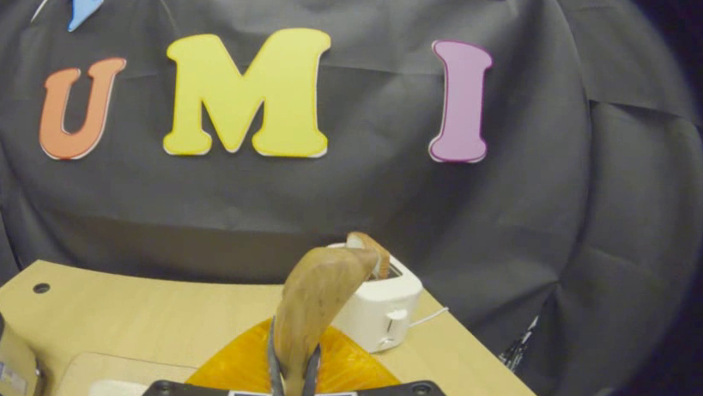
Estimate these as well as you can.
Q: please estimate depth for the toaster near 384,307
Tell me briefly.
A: Close to 39.6cm.
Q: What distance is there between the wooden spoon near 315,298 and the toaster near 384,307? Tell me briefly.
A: 33.9cm or so.
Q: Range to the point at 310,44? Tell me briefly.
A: Roughly 50.4cm from the viewpoint.
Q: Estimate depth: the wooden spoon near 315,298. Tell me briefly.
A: Approximately 9.5cm.
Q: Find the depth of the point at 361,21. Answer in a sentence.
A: It's 50.7cm away.
